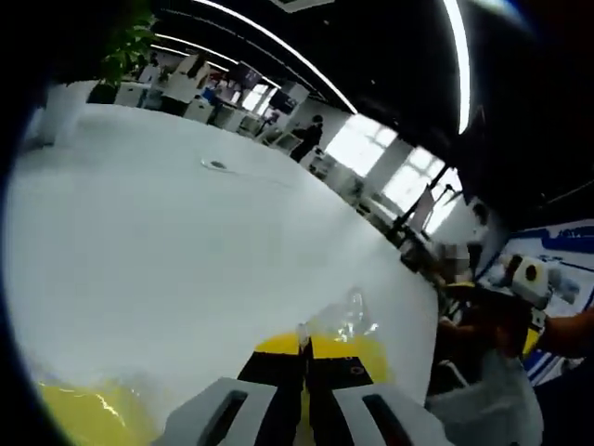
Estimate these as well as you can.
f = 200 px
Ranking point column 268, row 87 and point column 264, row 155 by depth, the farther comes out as point column 268, row 87.
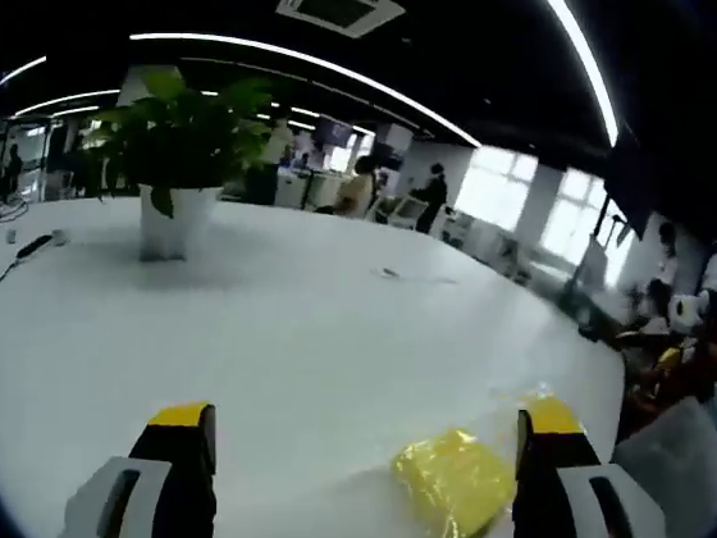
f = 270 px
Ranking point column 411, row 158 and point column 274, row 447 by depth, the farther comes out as point column 411, row 158.
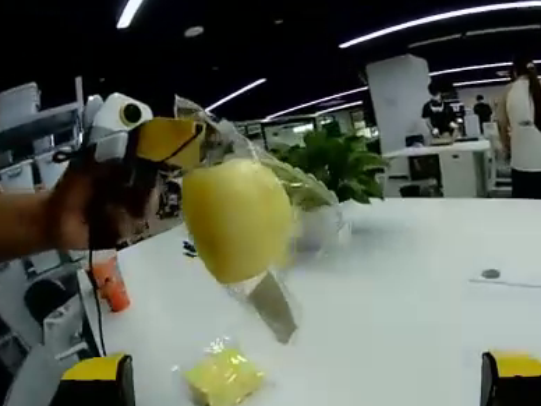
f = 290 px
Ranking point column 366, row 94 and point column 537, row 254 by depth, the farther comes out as point column 366, row 94.
